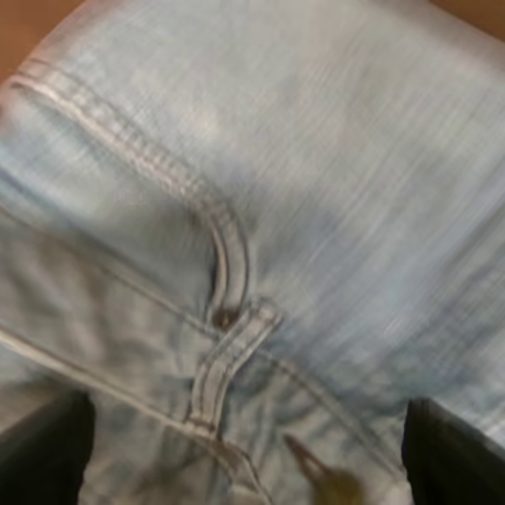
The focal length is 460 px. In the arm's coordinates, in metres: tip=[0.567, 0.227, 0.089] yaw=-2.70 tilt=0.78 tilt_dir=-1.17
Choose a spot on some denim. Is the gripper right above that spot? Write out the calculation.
Denim: pixel (285, 218)
Where the gripper would land: (241, 412)
Offset right in the image ≈ 0.013 m
Offset up in the image ≈ 0.061 m
Image right, in the arm's axes = (cos(yaw), sin(yaw)) = (cos(-2.70), sin(-2.70)) = (-0.904, -0.427)
Image up, in the arm's axes = (-sin(yaw), cos(yaw)) = (0.427, -0.904)
Move = offset right · image right + offset up · image up = 0.013 · (-0.904, -0.427) + 0.061 · (0.427, -0.904) = (0.014, -0.061) m
New position = tip + move = (0.567, 0.227) + (0.014, -0.061) = (0.581, 0.166) m
Length of the move = √(0.014² + (-0.061)²) = 0.063 m
Lined up (within 0.02 m)? 0.063 ≥ 0.02, so no
